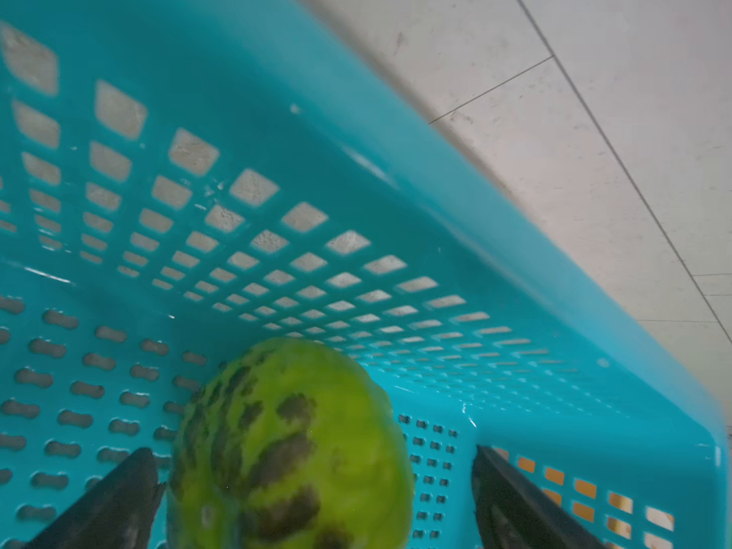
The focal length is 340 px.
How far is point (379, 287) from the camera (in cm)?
8.6
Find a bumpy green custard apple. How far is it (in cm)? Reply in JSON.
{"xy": [292, 479], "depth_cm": 7.4}
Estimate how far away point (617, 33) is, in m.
0.16
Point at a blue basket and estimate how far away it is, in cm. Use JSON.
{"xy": [147, 184], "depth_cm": 6.5}
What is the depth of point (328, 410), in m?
0.08
